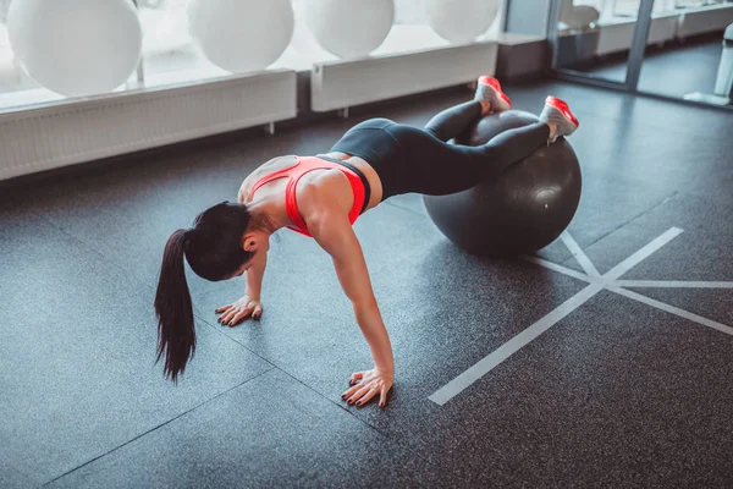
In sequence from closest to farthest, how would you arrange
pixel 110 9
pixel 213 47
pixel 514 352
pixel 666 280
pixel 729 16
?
pixel 514 352, pixel 666 280, pixel 110 9, pixel 213 47, pixel 729 16

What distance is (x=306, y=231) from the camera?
6.62 feet

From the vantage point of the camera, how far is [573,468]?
185 cm

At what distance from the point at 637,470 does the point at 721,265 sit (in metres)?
1.58

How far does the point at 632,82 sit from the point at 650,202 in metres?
3.07

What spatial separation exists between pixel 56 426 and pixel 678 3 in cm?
621

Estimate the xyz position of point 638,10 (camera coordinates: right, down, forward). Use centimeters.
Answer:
(251, -216, 617)

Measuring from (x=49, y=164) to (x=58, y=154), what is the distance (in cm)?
7

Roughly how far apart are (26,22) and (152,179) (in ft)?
3.40

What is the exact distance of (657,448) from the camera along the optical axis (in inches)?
76.0

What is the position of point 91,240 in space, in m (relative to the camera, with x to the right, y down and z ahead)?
(-1.28, -0.02, 3.10)

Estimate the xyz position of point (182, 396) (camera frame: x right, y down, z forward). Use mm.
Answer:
(-577, 477, 2094)

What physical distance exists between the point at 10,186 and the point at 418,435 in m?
2.85

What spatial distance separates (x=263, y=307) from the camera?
8.55 ft

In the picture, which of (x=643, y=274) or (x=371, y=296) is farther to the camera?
(x=643, y=274)

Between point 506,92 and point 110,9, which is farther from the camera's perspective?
point 506,92

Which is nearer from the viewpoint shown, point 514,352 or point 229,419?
point 229,419

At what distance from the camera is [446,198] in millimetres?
2857

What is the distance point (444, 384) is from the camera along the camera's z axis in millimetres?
2193

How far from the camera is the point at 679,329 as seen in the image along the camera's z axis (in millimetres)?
2537

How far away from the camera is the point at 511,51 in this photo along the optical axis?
21.3 ft

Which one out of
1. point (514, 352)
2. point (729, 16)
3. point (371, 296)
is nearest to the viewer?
point (371, 296)

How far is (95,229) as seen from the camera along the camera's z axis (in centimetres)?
321
